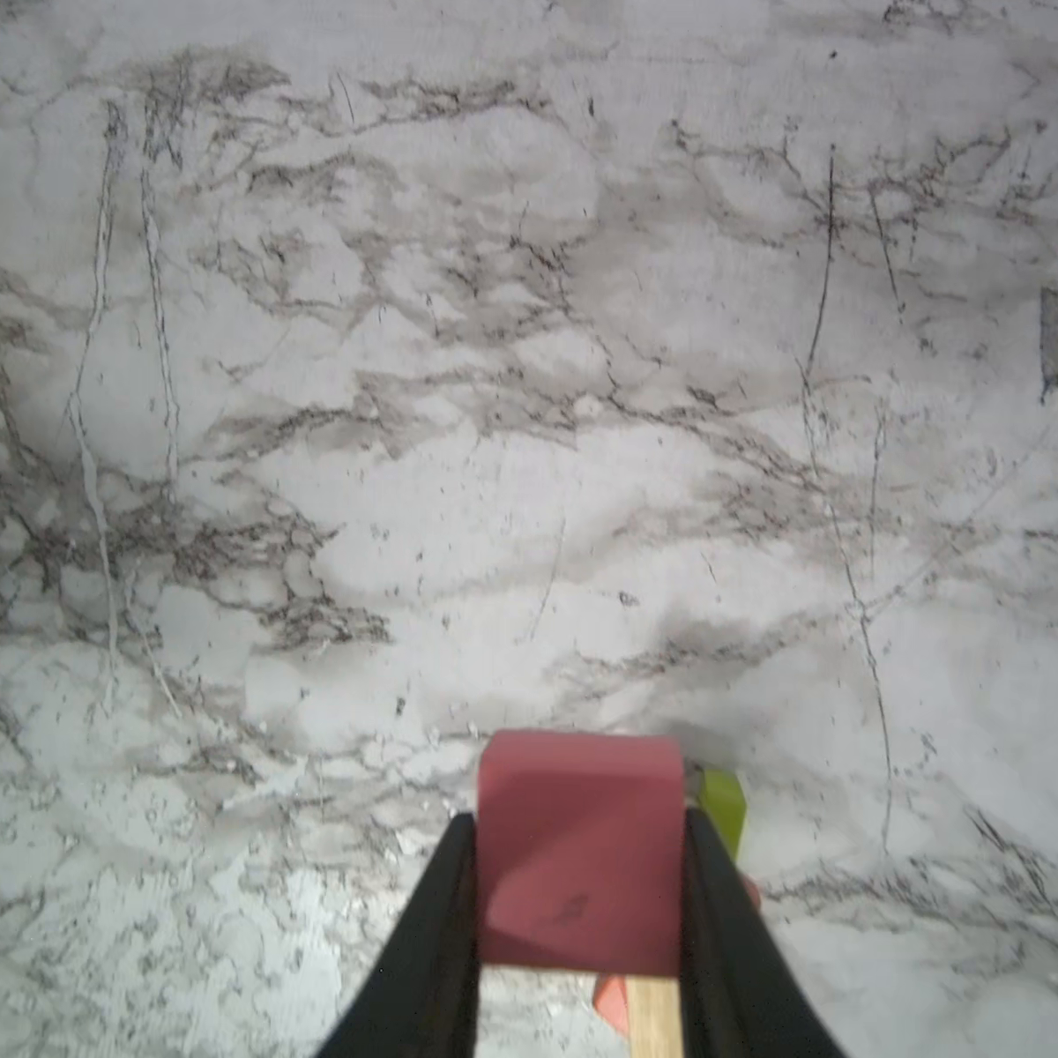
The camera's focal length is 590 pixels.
The pink block at (583, 799) — how wide is it in reality? -> 2.9 centimetres
How much distance separates the camera from the pink block at (583, 799)? -> 8.4 centimetres
